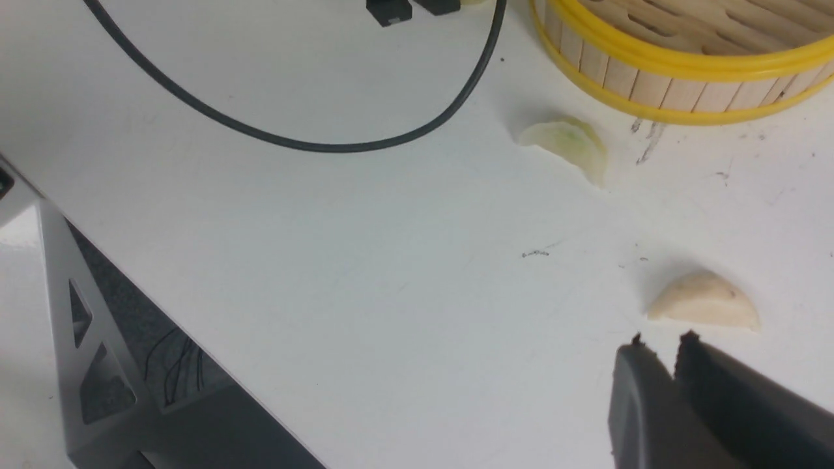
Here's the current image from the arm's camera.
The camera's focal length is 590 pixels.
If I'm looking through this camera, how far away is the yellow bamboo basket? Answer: 31.7 centimeters
